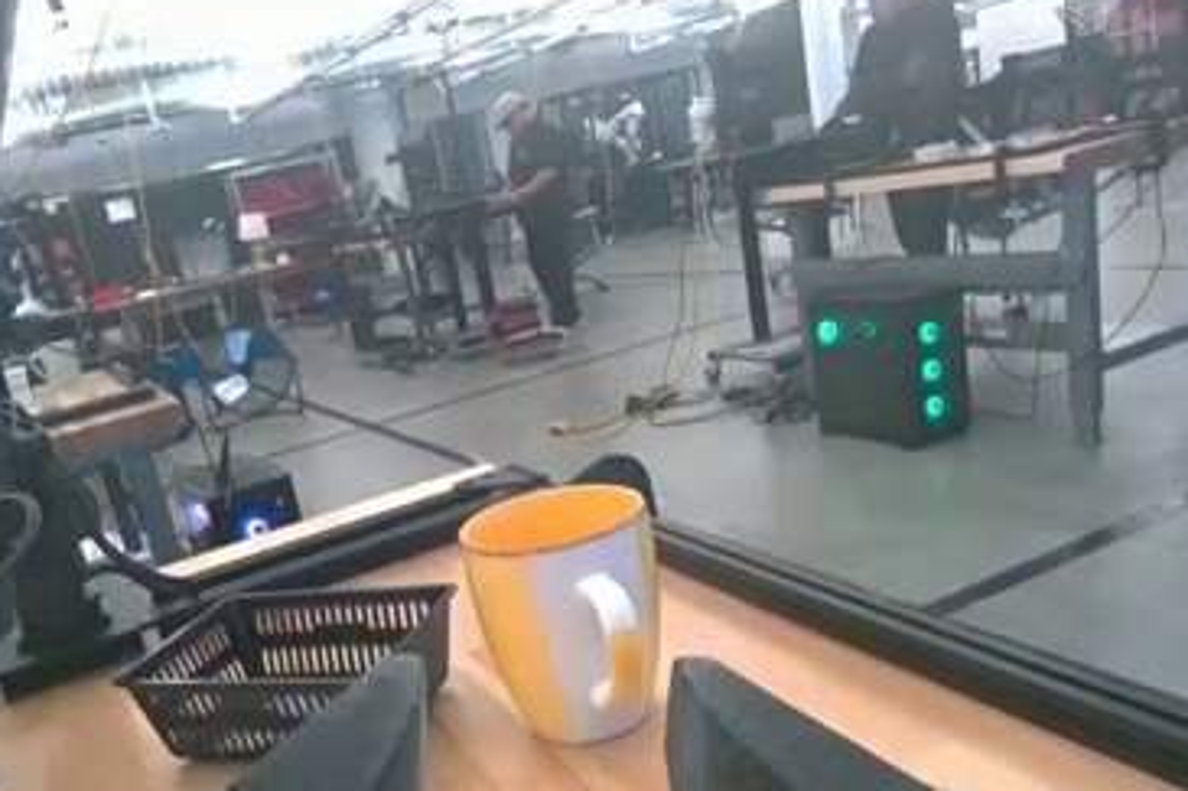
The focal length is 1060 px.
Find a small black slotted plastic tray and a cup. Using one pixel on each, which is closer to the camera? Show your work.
Small black slotted plastic tray: at (275, 652), depth ≈ 63.5 cm
Cup: at (564, 577), depth ≈ 45.0 cm
Compare the depths: 45.0 < 63.5
Answer: cup
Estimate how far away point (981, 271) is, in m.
3.086
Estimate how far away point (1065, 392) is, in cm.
333.3
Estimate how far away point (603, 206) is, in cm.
502.5
